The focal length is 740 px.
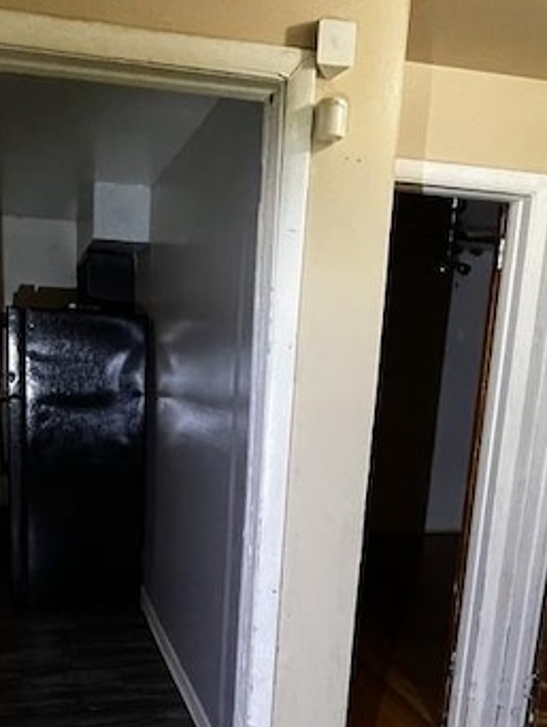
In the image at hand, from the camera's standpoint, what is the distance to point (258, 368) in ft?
5.78

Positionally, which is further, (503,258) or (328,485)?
(503,258)

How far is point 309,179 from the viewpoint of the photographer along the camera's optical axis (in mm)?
1713

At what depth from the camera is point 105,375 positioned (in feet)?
12.9

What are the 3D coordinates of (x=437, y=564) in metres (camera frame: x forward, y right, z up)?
(5.23, 1.14, -1.47)

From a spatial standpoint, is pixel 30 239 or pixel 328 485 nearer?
pixel 328 485

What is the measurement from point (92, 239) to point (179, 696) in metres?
2.72

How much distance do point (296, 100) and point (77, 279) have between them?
138 inches

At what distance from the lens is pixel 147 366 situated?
4.05 meters

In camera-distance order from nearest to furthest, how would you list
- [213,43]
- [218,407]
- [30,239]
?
[213,43] → [218,407] → [30,239]

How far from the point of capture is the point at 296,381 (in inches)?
67.5

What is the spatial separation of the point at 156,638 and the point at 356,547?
210 cm

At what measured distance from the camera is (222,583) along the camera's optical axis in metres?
2.46

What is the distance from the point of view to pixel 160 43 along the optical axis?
1.62m

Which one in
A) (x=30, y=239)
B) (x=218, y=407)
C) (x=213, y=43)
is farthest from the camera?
(x=30, y=239)

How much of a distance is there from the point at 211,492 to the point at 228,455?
0.91 ft

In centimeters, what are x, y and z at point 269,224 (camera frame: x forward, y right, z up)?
(174, -2, 28)

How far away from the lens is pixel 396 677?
3.30 metres

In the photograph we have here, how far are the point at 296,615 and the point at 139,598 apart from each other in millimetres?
2512

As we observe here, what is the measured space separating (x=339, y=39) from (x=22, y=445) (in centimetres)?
276

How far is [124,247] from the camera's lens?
4.44m

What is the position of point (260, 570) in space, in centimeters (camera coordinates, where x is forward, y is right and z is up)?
(170, -3, -50)
